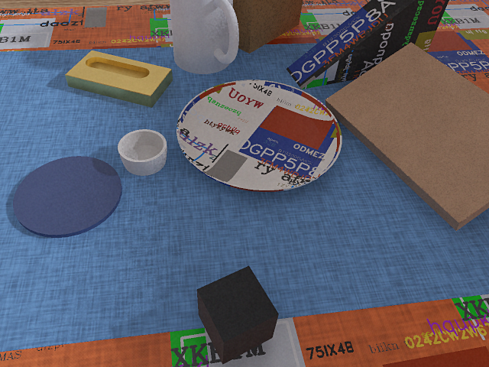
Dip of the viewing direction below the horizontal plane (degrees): 48 degrees
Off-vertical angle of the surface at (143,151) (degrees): 90 degrees
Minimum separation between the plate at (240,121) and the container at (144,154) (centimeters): 1.1 cm
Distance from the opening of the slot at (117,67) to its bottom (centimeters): 0.6 cm
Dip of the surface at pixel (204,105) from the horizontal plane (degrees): 21 degrees
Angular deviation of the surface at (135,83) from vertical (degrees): 90 degrees
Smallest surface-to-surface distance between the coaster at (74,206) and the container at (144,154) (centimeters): 0.9 cm
